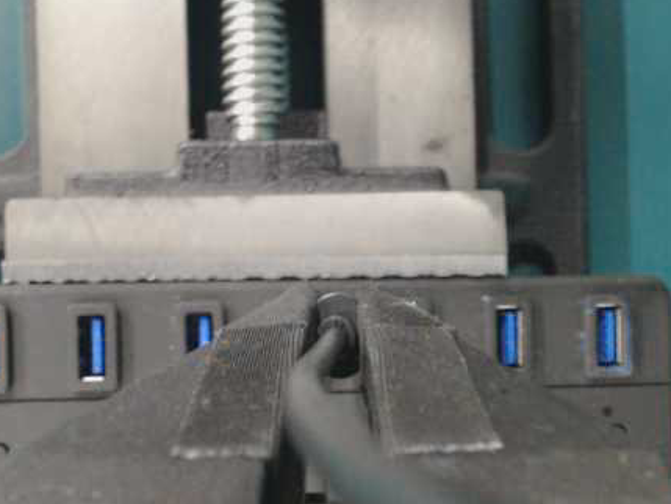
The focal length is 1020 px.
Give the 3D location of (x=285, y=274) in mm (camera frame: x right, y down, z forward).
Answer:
(-10, 5, 208)

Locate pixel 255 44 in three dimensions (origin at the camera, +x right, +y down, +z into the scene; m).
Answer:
(-0.017, -0.044, 0.220)

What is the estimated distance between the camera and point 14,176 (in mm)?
250

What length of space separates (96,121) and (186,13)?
0.032 meters

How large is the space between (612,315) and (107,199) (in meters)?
0.107

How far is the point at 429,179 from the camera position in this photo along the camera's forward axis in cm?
21.6

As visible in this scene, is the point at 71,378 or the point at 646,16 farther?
the point at 646,16

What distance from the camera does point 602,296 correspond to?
0.213 m

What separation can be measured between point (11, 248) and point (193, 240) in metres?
0.036

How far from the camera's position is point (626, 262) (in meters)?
0.269

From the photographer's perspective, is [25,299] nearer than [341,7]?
Yes

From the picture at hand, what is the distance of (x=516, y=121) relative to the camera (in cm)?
26.9

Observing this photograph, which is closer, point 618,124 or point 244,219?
point 244,219

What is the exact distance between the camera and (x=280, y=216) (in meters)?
0.209

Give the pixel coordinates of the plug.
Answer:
[332,337]

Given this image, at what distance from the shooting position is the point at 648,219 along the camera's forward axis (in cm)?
27.0

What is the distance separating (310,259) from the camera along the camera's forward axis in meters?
0.209

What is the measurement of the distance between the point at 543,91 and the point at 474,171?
0.149 feet
